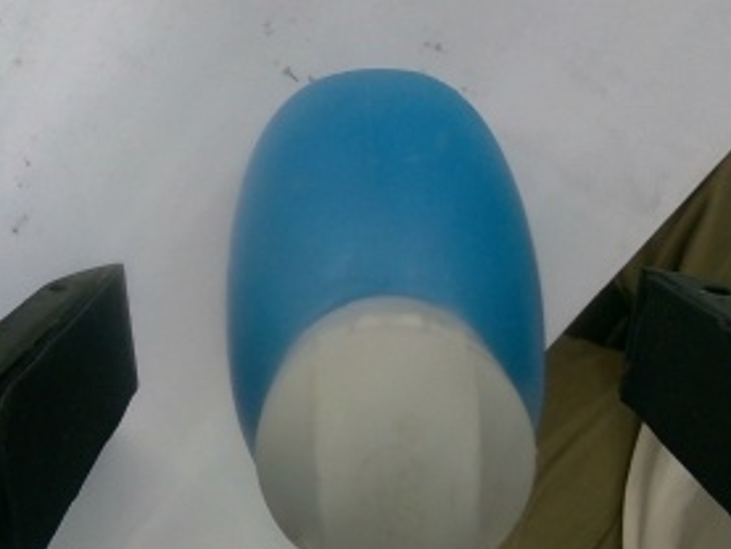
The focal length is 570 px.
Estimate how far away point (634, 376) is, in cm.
9.4
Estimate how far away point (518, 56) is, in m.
0.230
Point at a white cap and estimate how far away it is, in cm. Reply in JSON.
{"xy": [394, 452], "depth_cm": 5.7}
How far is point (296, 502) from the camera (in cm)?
6.2
